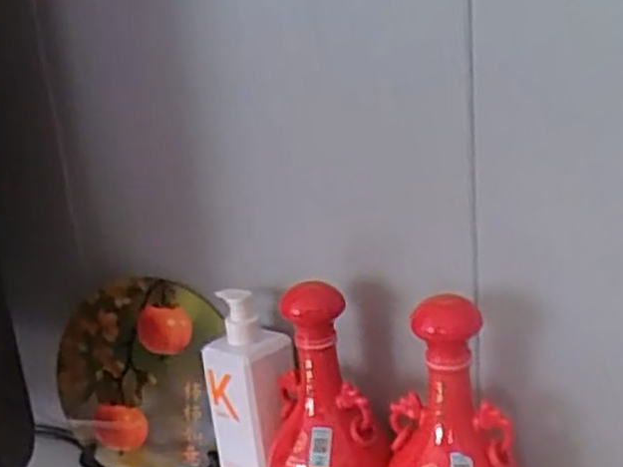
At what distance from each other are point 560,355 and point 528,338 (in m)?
0.03

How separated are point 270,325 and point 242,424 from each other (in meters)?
0.09

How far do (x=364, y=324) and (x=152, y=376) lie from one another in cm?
21.9

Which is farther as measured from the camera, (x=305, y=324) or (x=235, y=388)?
(x=235, y=388)

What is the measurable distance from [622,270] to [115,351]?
18.76 inches

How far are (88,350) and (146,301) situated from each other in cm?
7.8

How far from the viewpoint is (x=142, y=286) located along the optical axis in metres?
0.75

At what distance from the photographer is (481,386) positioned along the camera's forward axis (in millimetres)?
591

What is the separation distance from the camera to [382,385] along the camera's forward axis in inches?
26.27

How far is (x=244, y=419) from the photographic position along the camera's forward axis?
2.123 feet

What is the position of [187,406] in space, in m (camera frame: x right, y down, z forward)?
(-0.114, 0.160, 0.718)

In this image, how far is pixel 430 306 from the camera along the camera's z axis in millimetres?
528

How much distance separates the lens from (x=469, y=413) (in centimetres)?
55.1

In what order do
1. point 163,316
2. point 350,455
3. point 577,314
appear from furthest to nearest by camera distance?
point 163,316
point 350,455
point 577,314

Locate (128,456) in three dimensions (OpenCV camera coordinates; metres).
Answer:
(-0.175, 0.213, 0.741)

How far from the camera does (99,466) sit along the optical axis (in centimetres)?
75.1

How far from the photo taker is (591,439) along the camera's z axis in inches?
22.81

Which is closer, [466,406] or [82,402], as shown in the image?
[466,406]

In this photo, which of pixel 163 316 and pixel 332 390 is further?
pixel 163 316

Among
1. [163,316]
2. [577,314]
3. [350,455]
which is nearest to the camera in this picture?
[577,314]

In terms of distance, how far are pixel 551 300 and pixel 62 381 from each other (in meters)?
0.49

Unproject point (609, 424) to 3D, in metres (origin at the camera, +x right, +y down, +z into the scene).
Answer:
(0.221, 0.142, 0.570)

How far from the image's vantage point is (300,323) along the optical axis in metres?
0.58
